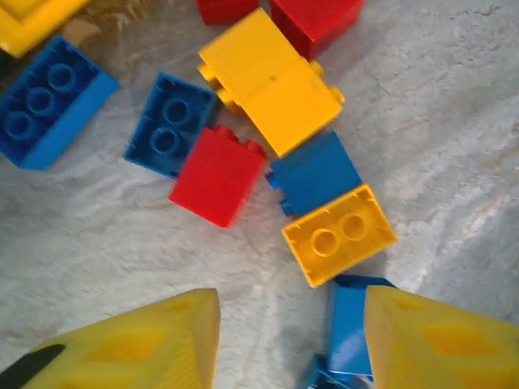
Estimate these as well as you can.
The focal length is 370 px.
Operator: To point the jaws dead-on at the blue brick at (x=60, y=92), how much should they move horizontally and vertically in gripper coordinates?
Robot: left 0.117 m and up 0.028 m
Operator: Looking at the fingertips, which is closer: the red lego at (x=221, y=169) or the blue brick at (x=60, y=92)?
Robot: the red lego
